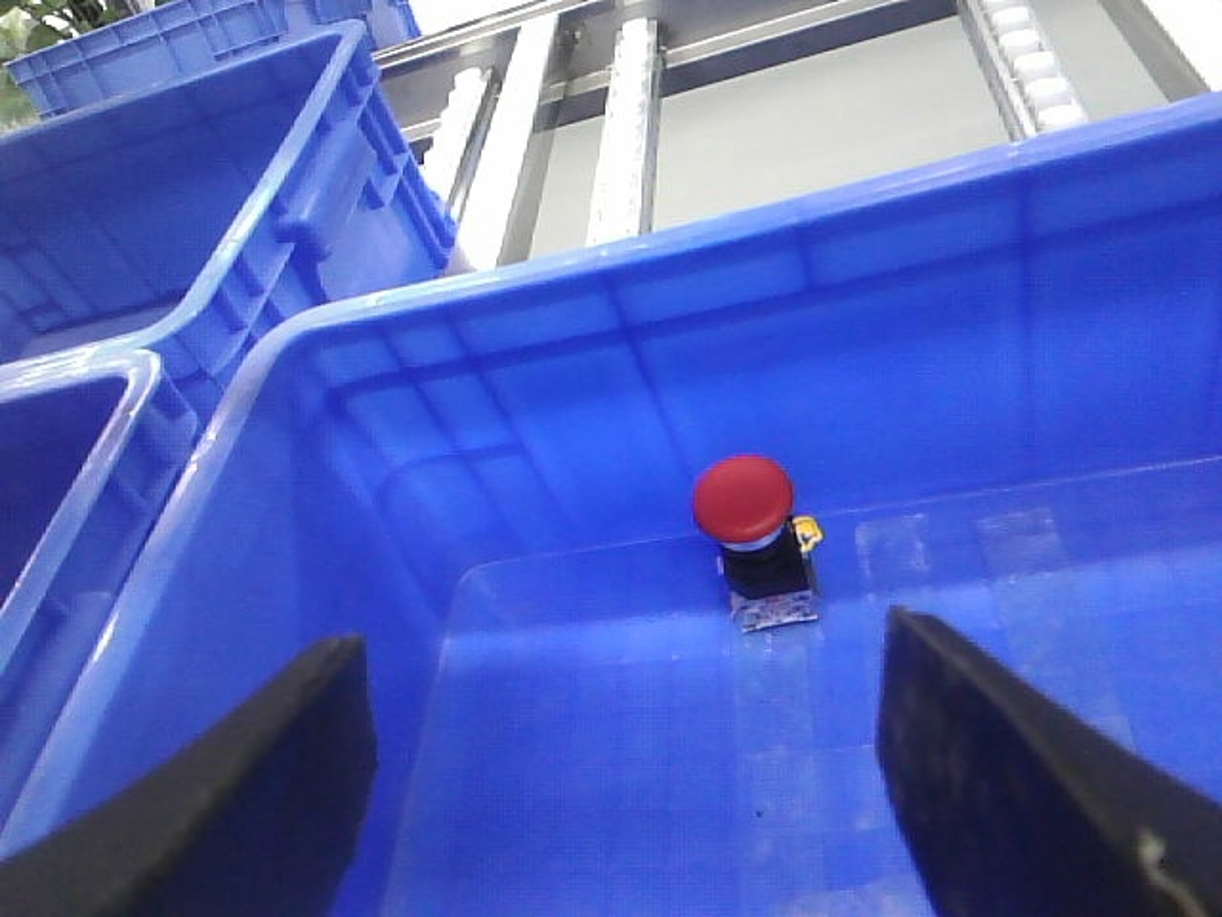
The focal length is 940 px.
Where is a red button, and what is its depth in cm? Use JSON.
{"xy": [745, 495], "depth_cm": 35.0}
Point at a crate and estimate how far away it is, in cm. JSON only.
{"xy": [193, 211], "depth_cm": 70.6}
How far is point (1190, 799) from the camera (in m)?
0.074
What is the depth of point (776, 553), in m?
0.362
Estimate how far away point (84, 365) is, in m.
0.398
